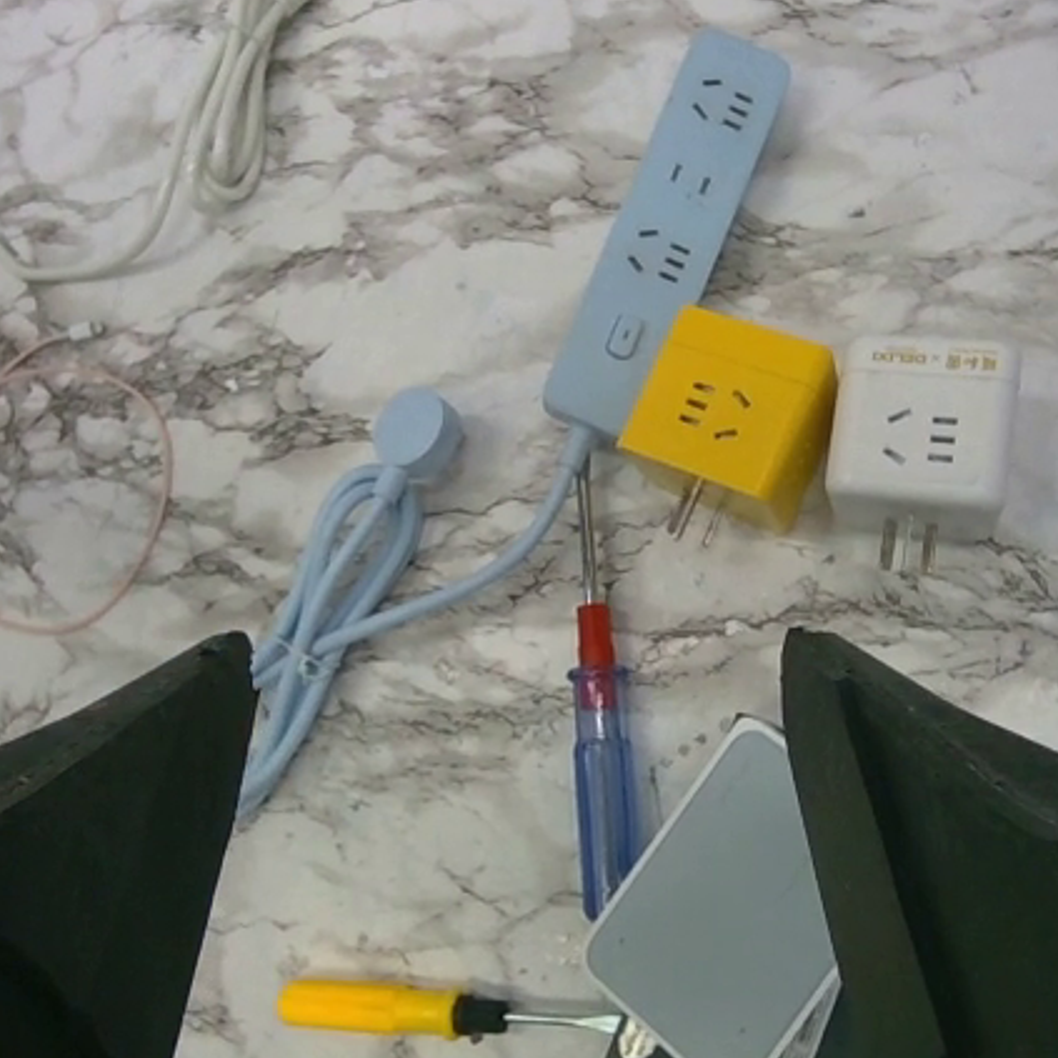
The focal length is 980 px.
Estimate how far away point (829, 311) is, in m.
0.399
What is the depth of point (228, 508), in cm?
47.8
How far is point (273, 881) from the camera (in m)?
0.425
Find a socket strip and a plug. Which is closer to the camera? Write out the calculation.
Socket strip: pixel (671, 226), depth ~ 40.1 cm
Plug: pixel (921, 438), depth ~ 31.9 cm
Comparison: 31.9 < 40.1
Closer: plug
